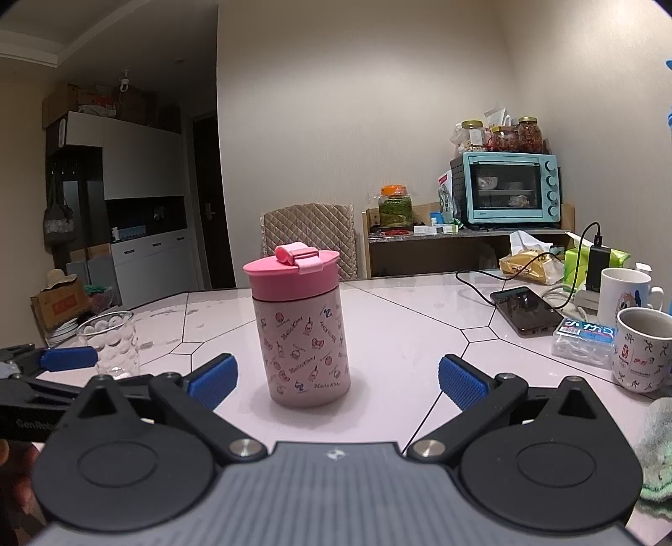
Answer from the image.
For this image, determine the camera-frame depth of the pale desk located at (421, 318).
19.0 in
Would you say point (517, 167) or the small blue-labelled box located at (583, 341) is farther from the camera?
Point (517, 167)
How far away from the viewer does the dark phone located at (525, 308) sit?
16.4 in
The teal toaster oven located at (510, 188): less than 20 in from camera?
No
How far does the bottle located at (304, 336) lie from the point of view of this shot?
10.6 in
